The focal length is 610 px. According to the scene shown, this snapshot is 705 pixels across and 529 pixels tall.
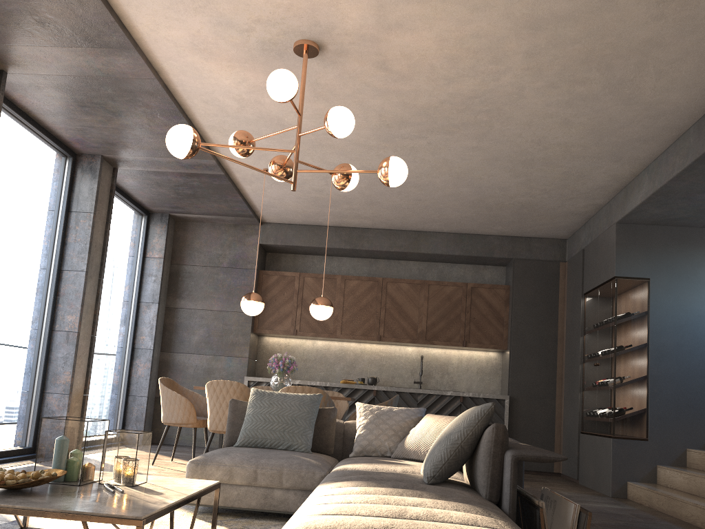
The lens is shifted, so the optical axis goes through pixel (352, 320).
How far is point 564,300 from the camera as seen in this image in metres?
7.88

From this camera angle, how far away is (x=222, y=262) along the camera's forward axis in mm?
8229

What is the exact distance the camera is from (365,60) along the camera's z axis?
418 centimetres

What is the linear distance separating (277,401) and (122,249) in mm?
4136

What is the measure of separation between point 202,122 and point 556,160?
321 centimetres

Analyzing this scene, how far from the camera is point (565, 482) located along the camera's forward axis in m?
6.95

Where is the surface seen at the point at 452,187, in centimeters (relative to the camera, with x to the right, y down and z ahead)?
(106, -141, 643)

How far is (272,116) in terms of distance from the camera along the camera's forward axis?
5118mm

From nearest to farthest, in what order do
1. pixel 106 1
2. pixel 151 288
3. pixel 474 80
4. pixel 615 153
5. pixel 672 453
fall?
pixel 106 1
pixel 474 80
pixel 615 153
pixel 672 453
pixel 151 288

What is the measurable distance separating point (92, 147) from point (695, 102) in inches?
207

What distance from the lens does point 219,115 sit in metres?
5.17

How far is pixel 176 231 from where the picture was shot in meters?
8.32

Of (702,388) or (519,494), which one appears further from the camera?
(702,388)

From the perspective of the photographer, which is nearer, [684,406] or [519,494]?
[519,494]

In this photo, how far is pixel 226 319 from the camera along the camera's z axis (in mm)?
8123

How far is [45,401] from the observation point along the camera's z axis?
582 cm

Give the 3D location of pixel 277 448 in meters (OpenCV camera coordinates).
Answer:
(-0.50, 0.85, 4.06)

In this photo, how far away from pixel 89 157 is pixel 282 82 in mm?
3441

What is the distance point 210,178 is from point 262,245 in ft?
6.05

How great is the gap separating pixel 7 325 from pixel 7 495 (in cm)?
365

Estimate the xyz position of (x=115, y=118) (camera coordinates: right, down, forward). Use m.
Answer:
(-2.05, -1.75, 5.26)

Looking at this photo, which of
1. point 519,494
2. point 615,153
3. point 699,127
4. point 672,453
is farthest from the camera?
point 672,453

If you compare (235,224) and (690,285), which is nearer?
(690,285)
